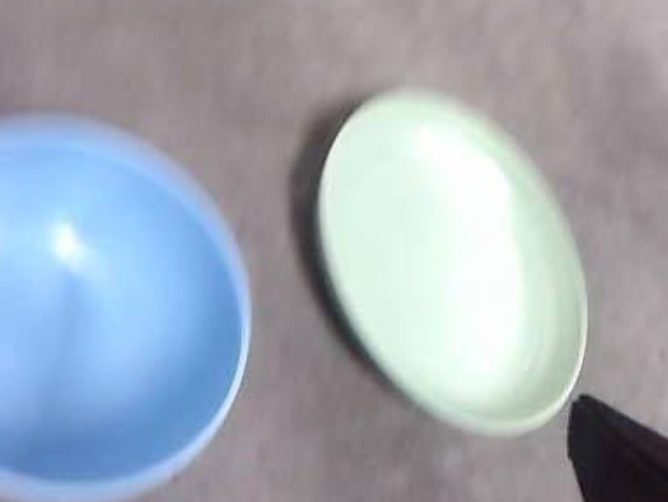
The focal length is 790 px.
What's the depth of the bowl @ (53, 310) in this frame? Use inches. 12.7 inches
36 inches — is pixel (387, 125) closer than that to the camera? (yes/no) yes
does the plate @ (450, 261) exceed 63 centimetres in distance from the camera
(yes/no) no
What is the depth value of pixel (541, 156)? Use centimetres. 58.2 centimetres
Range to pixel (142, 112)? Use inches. 14.9 inches
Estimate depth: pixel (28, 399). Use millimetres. 294 millimetres
